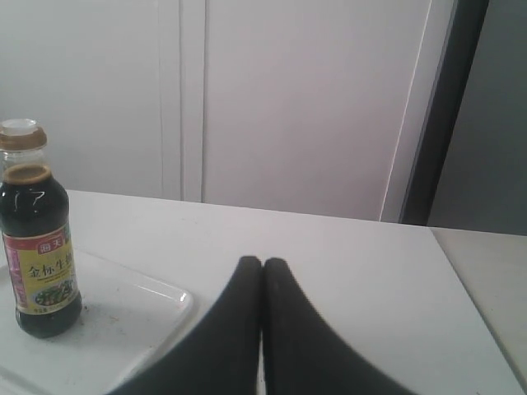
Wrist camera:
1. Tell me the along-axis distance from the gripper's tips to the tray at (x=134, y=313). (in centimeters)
Still 30.4 centimeters.
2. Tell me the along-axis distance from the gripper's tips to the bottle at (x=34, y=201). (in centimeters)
Still 26.0 centimeters.
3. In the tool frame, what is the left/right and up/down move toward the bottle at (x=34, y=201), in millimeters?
Move the gripper 214 millimeters to the left and 83 millimeters down.
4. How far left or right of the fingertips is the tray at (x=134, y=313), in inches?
That's 5.9 inches to the left.
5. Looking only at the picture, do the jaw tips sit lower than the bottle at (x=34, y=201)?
Yes.
